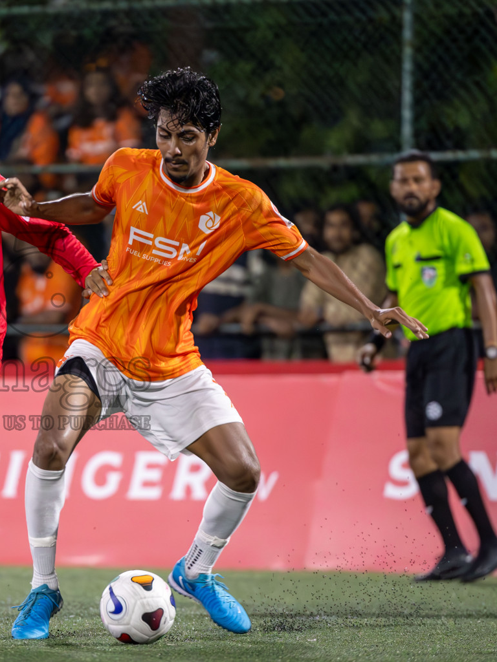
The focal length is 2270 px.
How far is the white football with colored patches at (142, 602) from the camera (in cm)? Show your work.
Opposite edges: (100, 608), (175, 608)
True size: about 29.4 cm
Size in pixels = 175 - 100 = 75 px
Distance = focal length * true size / size in pixels = 2270 * 29.4 / 75 = 889.8 cm
